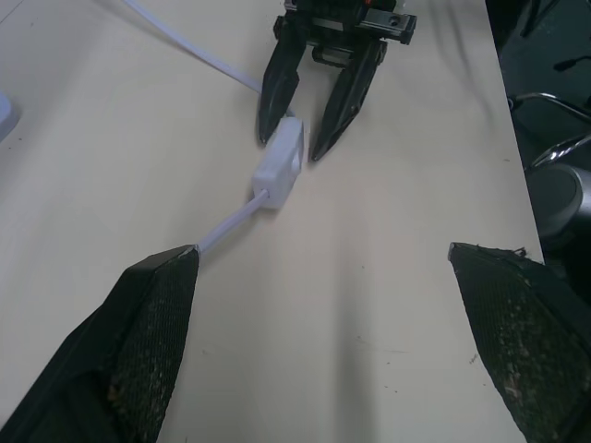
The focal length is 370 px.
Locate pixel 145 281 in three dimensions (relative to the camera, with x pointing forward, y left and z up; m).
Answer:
(0.073, 0.030, -0.012)

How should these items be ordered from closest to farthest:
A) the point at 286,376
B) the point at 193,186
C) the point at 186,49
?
the point at 286,376 < the point at 193,186 < the point at 186,49

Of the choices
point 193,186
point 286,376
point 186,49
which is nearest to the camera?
point 286,376

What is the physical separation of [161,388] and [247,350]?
9.3 cm

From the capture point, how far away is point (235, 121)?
0.772 feet

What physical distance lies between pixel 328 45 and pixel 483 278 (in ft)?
0.614

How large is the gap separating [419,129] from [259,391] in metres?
0.190

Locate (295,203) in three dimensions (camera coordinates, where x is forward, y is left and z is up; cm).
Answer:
(20.6, 0.0, 1.1)

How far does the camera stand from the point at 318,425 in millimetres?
149

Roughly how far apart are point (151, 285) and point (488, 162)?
236 millimetres

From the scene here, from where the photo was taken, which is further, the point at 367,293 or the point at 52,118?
the point at 52,118

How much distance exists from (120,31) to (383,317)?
27.6 cm

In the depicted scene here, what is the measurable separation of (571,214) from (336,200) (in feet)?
0.601

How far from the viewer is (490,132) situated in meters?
0.252

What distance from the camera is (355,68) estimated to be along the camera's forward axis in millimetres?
211

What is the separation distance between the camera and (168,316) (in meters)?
0.077

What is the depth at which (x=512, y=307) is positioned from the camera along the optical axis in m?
0.074

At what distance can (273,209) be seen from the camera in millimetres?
202

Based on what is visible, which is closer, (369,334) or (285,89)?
(369,334)

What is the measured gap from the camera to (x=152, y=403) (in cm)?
6.8

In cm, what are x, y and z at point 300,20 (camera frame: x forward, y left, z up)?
(21.5, -0.3, 12.1)

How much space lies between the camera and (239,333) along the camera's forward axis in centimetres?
16.5

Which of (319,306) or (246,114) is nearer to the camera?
(319,306)
